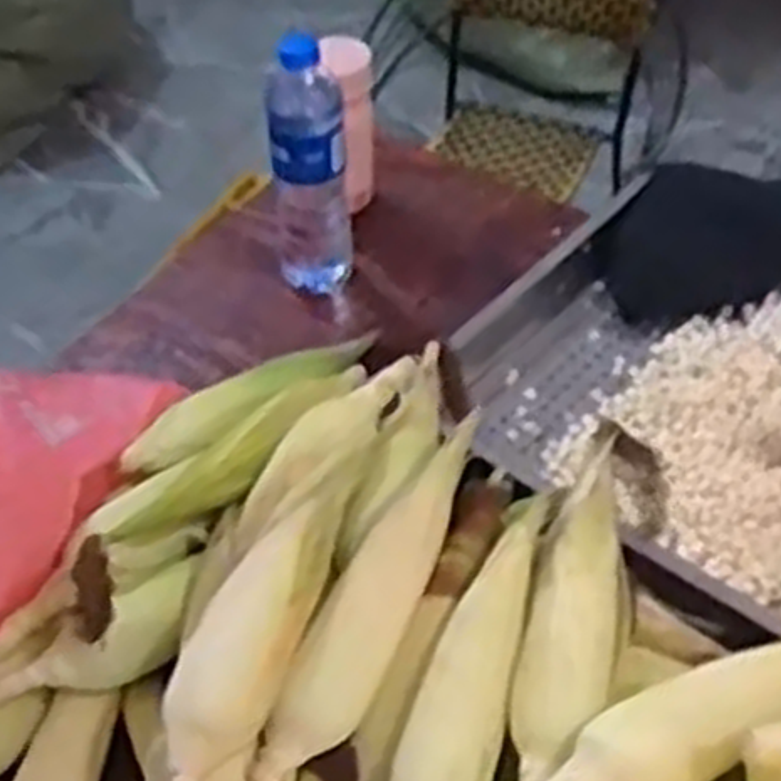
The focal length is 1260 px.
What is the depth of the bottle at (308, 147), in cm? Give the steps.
Edge pixels: (297, 30), (315, 295)
Actual size: about 22.4 cm
Size in the image = sqrt((315 - 297)^2 + (295 - 30)^2) = 266 px
Distance = focal length * actual size / size in the image = 1260 * 22.4 / 266 = 106.1 cm
